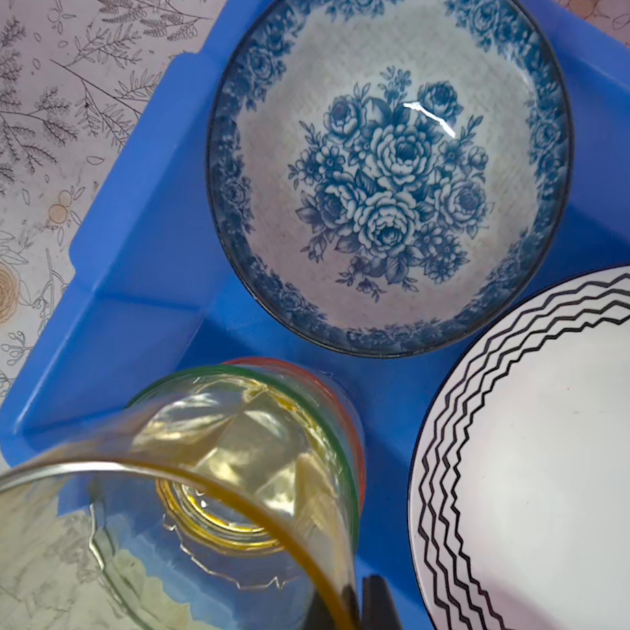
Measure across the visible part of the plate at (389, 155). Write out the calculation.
Actual span: about 11.6 cm
Opposite edges: (207, 154), (571, 154)
Span in pixels = 571 - 207 = 364 px
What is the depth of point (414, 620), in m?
0.25
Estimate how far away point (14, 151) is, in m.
0.29
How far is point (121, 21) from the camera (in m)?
0.28
